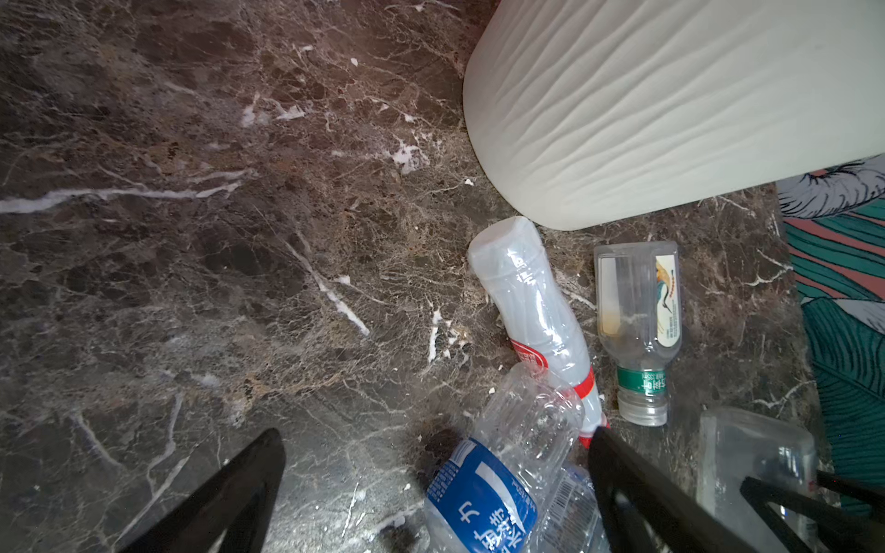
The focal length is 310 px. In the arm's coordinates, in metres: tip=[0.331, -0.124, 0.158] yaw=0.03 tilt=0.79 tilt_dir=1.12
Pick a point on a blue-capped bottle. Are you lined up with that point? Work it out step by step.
Blue-capped bottle: at (493, 488)
Spot straight below the gripper: (351, 386)
Error right in the image ≈ 0.078 m
Error up in the image ≈ -0.053 m
Image right, in the arm's axes = (cos(yaw), sin(yaw)) = (cos(0.03), sin(0.03)) = (1.000, 0.030)
Image up, in the arm's axes = (-sin(yaw), cos(yaw)) = (-0.030, 1.000)
Move = error right × image right + error up × image up = 0.078 × (1.000, 0.030) + (-0.053) × (-0.030, 1.000) = (0.080, -0.051) m
New position = tip + move = (0.331, -0.124) + (0.080, -0.051) = (0.411, -0.175) m
Distance to move = √(0.080² + (-0.051)²) = 0.095 m
Lined up (within 0.02 m)? 0.095 ≥ 0.02, so no
